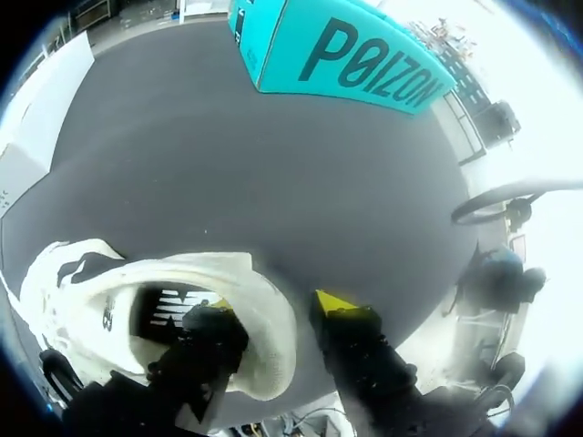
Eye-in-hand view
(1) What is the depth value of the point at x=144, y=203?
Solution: 14.8 centimetres
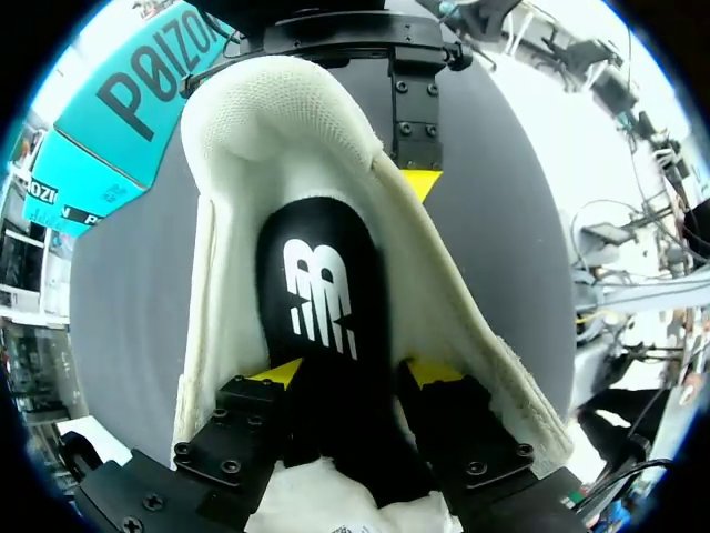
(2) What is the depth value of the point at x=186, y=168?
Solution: 16.5 centimetres
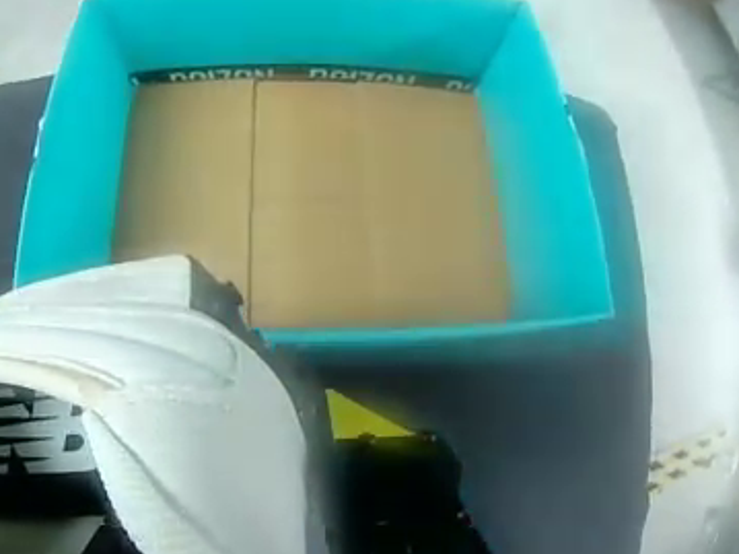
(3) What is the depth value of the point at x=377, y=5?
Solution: 32.8 centimetres
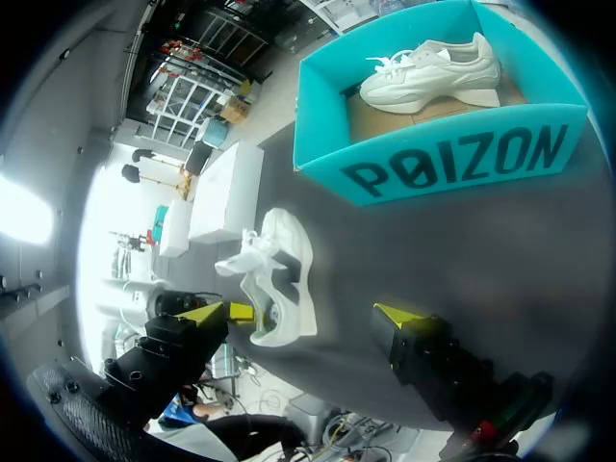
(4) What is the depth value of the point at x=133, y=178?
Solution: 306.6 centimetres
